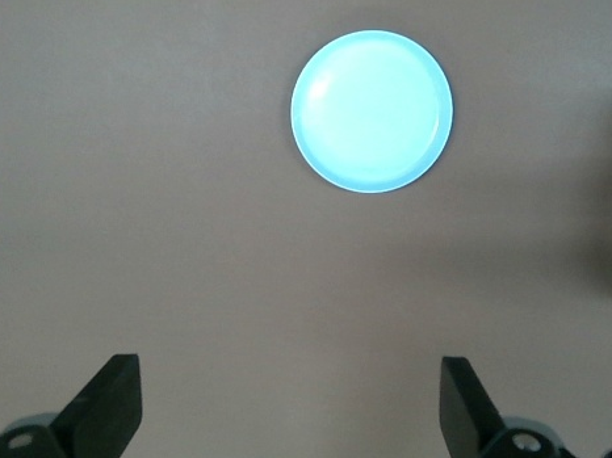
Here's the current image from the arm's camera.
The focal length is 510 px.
depth of the blue plate: 59.7cm.
object width the blue plate: 18.5cm.
